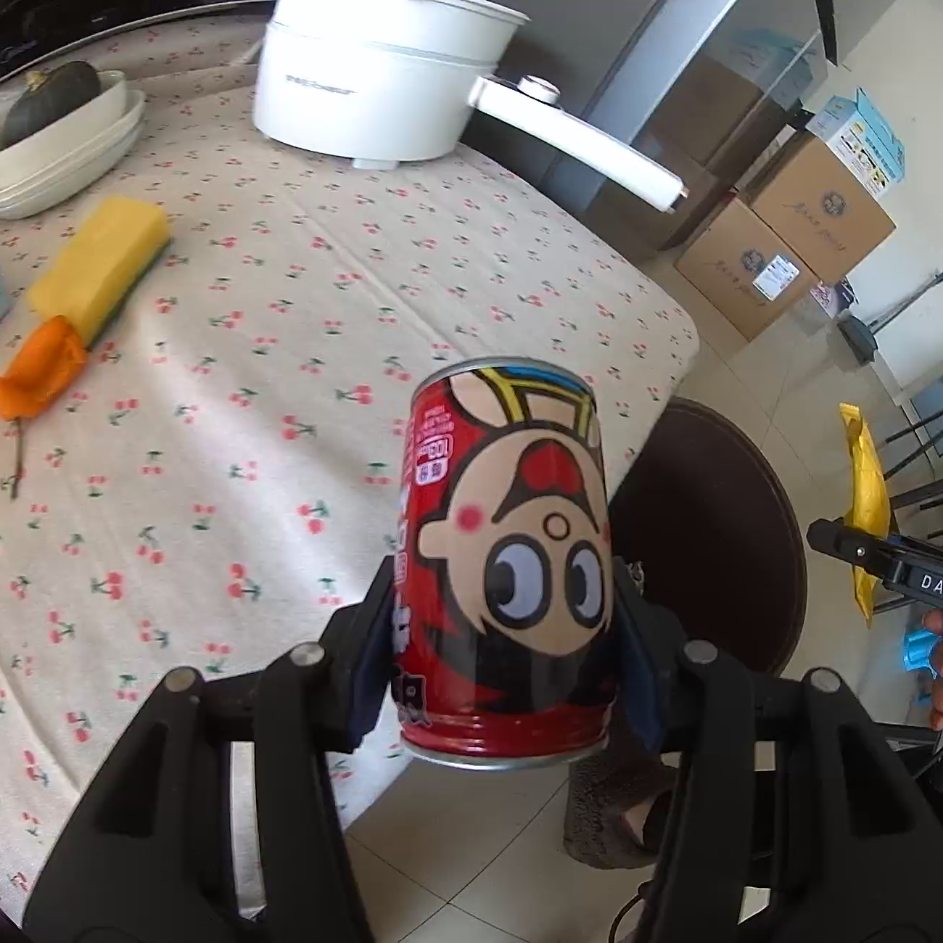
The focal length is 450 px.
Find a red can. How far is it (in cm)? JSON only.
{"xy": [503, 640], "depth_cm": 7.8}
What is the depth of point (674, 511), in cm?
47.0
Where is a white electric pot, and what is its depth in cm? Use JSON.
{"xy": [377, 83], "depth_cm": 24.1}
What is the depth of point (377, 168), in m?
0.32
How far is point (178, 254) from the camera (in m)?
0.20
